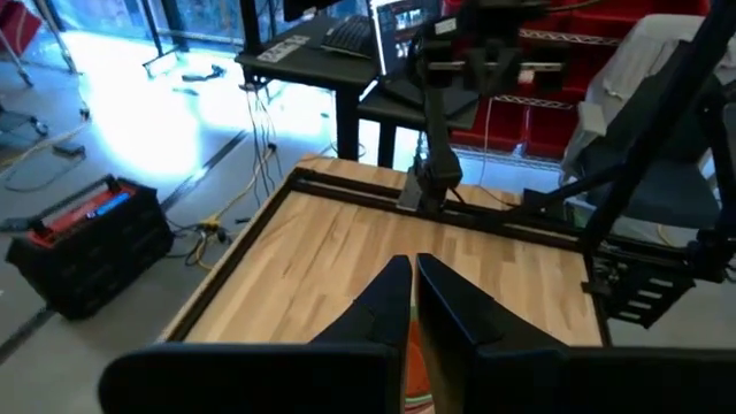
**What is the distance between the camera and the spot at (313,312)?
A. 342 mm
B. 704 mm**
B

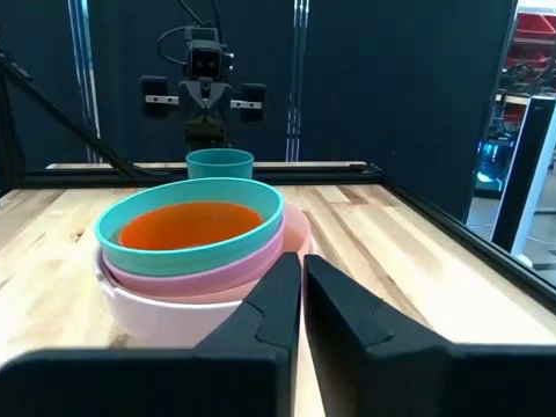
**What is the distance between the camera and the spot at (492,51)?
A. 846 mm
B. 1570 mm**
B

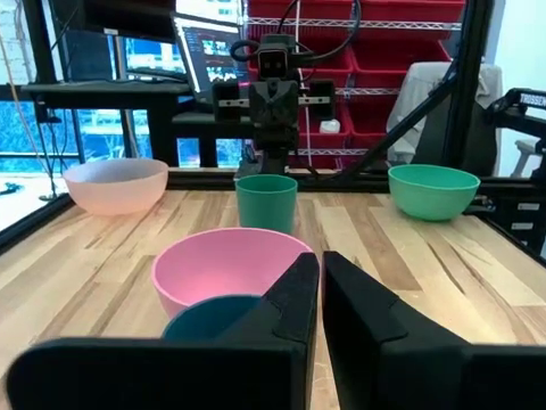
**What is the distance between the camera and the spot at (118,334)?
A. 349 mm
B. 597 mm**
A

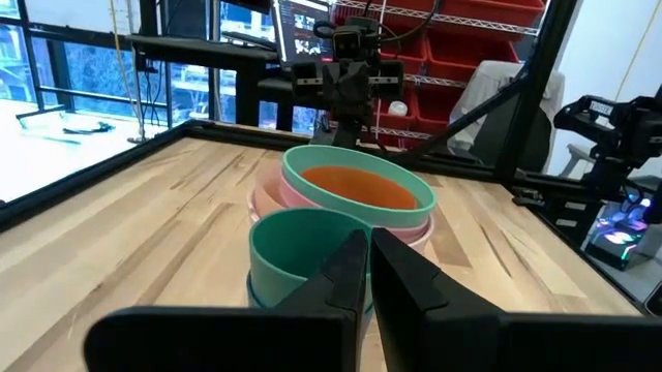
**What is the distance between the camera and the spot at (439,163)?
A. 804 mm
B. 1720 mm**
A

